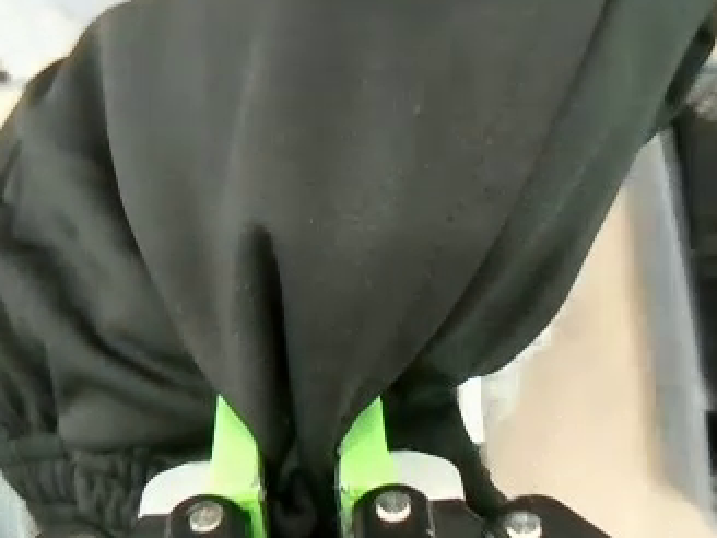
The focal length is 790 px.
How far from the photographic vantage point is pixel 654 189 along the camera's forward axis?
504mm

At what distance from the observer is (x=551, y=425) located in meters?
0.58

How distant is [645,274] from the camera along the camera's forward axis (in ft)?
1.89

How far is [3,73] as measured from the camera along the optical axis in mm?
1631

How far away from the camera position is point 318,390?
0.11 metres

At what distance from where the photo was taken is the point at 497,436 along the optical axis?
1.910ft

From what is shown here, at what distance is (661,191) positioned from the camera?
0.48 metres

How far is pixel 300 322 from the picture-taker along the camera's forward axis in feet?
0.37

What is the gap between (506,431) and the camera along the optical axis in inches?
22.91
